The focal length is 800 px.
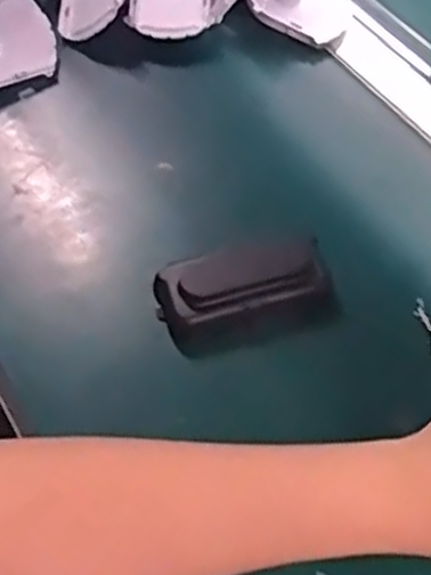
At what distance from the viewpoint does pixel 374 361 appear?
48.6 centimetres

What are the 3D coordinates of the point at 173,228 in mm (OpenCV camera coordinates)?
(-28, -39, 525)

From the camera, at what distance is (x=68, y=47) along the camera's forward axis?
61.5 cm

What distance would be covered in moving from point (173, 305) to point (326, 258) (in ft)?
0.335

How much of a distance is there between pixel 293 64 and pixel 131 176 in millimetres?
174

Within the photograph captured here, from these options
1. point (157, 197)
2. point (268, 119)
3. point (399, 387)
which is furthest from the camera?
point (268, 119)

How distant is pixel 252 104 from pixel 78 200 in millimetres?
159

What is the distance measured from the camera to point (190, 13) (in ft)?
1.994

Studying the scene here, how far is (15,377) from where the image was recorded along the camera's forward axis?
0.486 m

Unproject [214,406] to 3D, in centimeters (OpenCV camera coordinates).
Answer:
(-0.1, 7.0, 48.6)

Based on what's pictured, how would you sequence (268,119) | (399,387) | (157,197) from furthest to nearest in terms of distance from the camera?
(268,119) > (157,197) > (399,387)

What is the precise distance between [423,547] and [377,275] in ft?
0.637

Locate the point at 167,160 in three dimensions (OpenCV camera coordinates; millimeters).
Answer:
(-34, -89, 553)

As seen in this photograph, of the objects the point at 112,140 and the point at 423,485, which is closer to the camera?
the point at 423,485

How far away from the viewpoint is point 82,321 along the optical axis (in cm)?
50.3

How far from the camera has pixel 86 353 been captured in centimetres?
49.3

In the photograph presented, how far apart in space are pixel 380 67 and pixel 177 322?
0.289 m

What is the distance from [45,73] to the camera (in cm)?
59.8

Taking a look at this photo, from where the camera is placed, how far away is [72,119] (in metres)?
0.580

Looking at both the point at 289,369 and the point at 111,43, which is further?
the point at 111,43

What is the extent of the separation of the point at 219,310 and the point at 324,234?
0.301 ft

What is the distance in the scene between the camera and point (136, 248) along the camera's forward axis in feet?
1.723

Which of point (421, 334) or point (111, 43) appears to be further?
point (111, 43)
